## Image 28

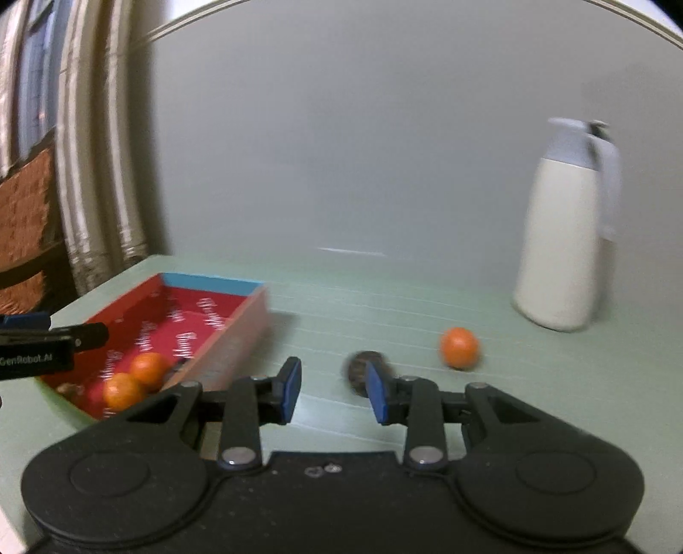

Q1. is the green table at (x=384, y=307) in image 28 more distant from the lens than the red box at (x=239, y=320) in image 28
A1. Yes

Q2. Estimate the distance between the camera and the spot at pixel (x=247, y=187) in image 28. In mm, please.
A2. 556

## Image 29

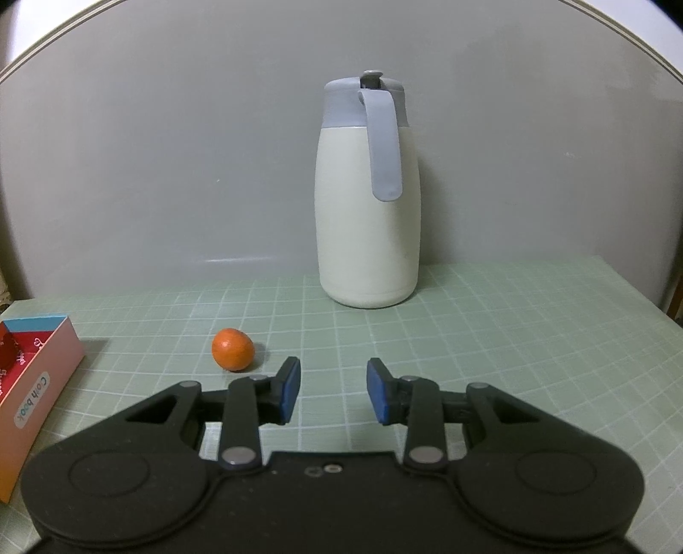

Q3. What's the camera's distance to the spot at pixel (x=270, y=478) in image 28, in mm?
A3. 51

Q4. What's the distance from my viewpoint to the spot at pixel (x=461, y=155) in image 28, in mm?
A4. 415

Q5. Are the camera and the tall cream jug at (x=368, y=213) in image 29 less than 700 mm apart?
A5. Yes

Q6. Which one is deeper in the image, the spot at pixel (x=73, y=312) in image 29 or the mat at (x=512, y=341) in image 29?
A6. spot at pixel (x=73, y=312) in image 29

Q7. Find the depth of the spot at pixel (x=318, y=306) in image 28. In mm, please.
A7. 420

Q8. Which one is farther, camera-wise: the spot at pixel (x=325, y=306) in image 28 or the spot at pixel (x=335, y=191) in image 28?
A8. spot at pixel (x=335, y=191) in image 28

